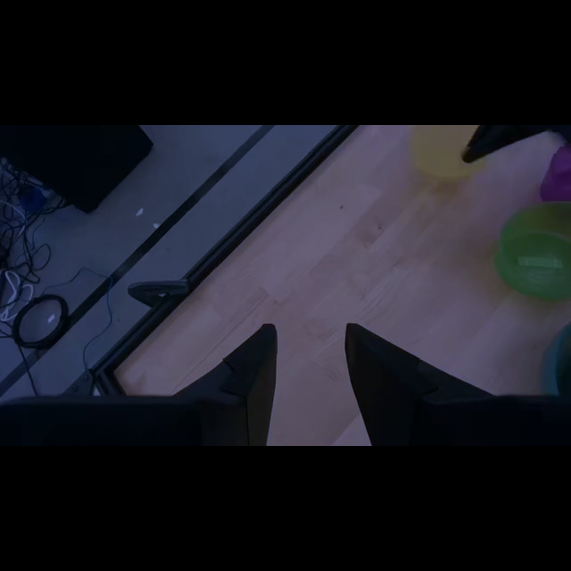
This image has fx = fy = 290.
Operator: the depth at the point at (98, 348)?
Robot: Approx. 1.35 m.
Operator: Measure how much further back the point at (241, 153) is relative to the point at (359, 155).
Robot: Approx. 1.14 m.
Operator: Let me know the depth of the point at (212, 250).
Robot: Approx. 0.46 m.
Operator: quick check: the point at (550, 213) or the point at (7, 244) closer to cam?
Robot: The point at (550, 213).
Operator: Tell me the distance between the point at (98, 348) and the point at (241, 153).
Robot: Approx. 1.25 m.
